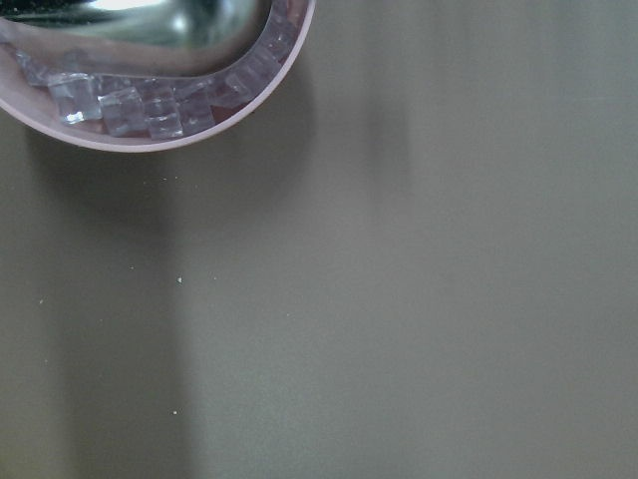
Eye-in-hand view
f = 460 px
camera range to pixel column 352, row 416 (inches):
14.2
pixel column 57, row 447 camera range (inches):
13.3
pixel column 120, row 253 camera distance (inches):
13.2
pixel column 191, row 365 depth from viewpoint (inches):
13.6
viewer distance to pixel column 232, row 280 (inches):
13.6
